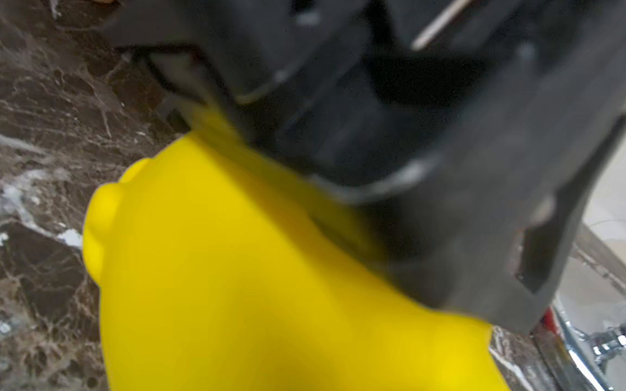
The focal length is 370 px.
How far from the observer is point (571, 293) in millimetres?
278

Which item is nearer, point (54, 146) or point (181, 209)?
point (181, 209)

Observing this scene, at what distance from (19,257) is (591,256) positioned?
19.33 inches

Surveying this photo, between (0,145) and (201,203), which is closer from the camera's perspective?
(201,203)

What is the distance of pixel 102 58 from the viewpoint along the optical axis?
0.215 meters

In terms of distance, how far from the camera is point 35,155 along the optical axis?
0.159 metres

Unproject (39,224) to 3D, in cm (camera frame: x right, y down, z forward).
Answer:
(-10.7, 1.1, 14.2)

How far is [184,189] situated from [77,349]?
0.091 metres

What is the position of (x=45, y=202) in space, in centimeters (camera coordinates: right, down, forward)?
(-10.8, 0.3, 14.9)

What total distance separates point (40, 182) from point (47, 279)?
43 mm

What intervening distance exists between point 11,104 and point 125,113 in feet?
0.155

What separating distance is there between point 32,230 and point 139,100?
0.308ft

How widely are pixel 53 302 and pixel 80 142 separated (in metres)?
0.076

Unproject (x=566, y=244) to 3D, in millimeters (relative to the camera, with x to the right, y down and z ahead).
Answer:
(57, 11, 83)

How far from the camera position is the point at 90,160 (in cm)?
17.1

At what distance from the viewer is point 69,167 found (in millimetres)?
163

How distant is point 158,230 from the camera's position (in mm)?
71

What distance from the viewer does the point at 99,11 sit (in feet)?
0.786

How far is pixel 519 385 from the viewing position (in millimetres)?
219

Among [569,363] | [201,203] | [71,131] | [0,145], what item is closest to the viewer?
[201,203]

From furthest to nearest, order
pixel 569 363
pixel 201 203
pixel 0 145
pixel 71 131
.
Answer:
pixel 569 363 > pixel 71 131 > pixel 0 145 > pixel 201 203

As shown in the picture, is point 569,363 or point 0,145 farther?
point 569,363

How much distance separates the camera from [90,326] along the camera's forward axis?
5.06 inches
